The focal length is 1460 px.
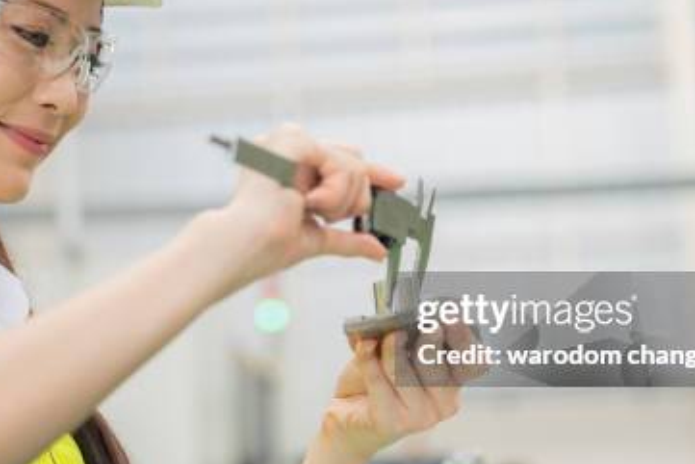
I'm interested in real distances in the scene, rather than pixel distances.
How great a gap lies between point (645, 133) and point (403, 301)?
288 inches

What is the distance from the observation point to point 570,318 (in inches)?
43.0

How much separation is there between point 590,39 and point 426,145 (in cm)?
112

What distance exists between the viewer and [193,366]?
6.34 metres

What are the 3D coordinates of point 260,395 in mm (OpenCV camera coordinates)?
(-454, 857, 7674)

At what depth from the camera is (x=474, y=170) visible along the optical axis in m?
8.39

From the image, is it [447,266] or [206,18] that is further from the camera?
[206,18]

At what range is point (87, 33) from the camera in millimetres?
1182

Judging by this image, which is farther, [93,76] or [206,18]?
[206,18]

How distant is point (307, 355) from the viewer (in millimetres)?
8242

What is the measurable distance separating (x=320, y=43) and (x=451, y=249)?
1487 millimetres

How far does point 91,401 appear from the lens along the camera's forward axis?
2.85ft

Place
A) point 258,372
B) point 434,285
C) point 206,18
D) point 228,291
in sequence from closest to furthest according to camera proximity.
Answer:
point 228,291 → point 434,285 → point 258,372 → point 206,18

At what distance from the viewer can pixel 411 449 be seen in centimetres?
795

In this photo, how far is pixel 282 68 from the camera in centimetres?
860

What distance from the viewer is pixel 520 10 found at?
8.64m

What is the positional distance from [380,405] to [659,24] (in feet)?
24.2

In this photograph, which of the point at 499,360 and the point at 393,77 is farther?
the point at 393,77

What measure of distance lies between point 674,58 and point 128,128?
3.19 m

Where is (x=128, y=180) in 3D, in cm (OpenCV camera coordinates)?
(-131, -31, 872)

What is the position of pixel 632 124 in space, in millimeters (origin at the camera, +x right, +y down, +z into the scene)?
(1592, -604, 8246)

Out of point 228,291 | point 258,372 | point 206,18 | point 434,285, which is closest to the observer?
point 228,291

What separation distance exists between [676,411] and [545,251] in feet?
3.82
